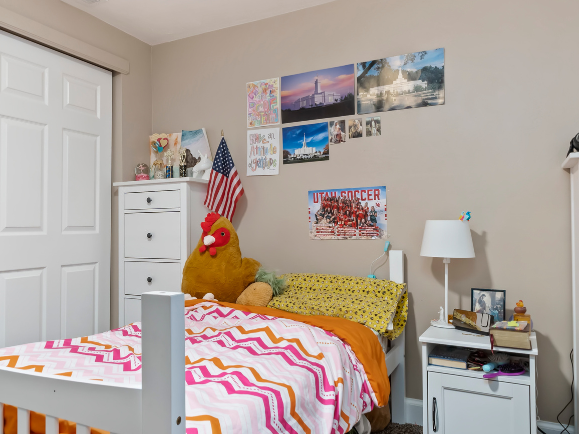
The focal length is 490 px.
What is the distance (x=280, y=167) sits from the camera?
3072 mm

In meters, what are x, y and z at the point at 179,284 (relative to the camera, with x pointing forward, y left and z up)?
(2.92, 0.68, -0.41)

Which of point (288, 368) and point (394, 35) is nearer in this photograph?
point (288, 368)

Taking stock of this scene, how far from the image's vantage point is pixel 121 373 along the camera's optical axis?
4.61 ft

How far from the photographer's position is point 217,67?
10.7 feet

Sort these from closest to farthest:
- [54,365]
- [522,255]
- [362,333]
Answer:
[54,365]
[362,333]
[522,255]

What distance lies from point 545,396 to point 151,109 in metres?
2.95

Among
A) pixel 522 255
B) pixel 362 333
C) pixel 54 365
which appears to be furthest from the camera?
pixel 522 255

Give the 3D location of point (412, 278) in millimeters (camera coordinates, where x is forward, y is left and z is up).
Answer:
(2765, -653, -334)

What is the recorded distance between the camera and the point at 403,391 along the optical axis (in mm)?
2756

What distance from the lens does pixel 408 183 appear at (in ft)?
9.13

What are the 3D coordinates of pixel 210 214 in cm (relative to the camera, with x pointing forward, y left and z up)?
(260, 44, 1)

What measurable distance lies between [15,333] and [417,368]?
2197 mm

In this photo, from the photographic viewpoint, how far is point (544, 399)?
2549mm

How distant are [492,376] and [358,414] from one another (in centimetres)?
64

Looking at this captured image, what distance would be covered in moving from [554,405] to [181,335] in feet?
7.73

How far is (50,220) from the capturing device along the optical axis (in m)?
2.69

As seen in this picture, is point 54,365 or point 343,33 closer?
point 54,365

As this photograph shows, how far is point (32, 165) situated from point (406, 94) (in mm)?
2109

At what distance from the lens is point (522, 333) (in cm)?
215

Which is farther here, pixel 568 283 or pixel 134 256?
pixel 134 256

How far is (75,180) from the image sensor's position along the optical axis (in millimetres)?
2859

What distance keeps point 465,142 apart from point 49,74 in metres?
2.33
